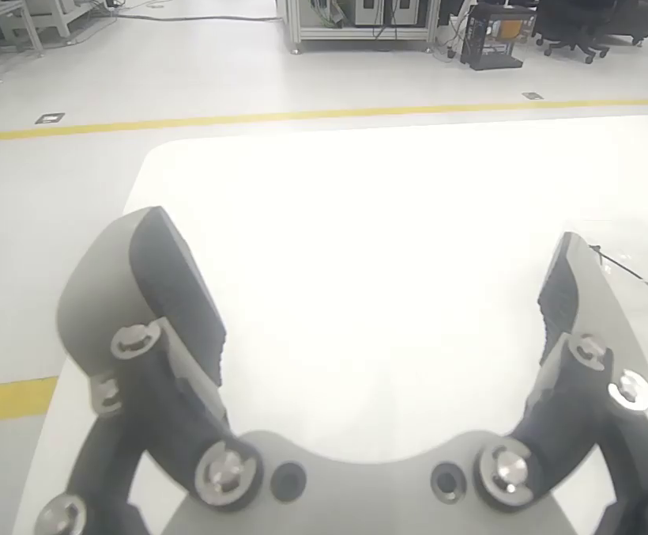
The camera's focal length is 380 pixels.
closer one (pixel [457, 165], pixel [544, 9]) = pixel [457, 165]
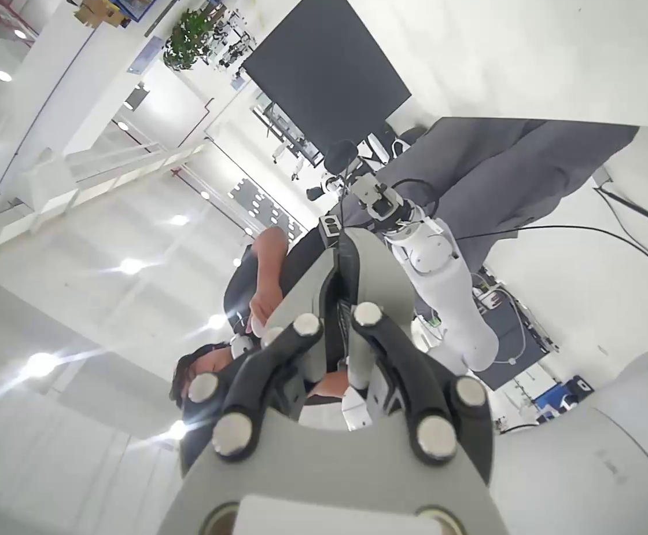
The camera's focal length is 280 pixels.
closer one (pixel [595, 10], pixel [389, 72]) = pixel [595, 10]
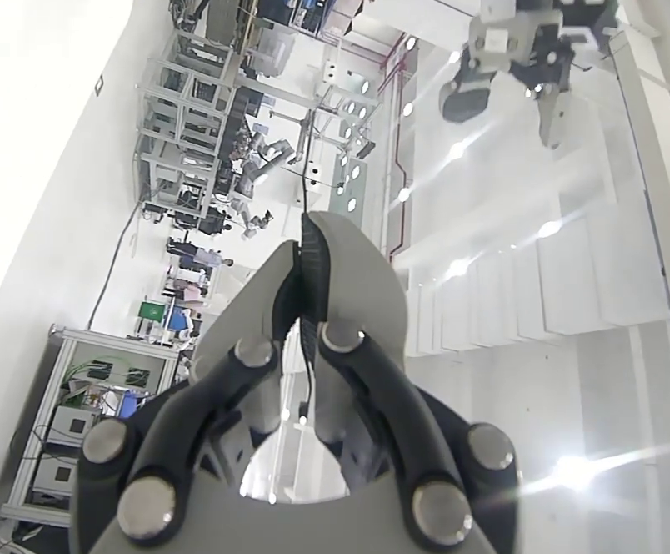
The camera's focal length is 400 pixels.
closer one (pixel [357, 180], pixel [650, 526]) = pixel [650, 526]
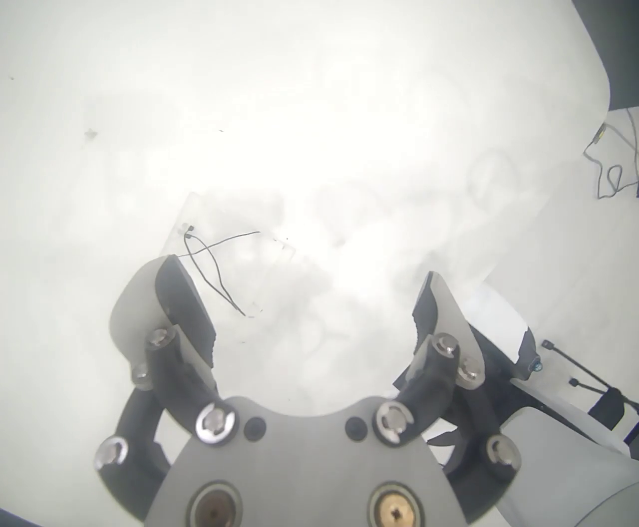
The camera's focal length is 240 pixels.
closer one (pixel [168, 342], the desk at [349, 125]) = pixel [168, 342]
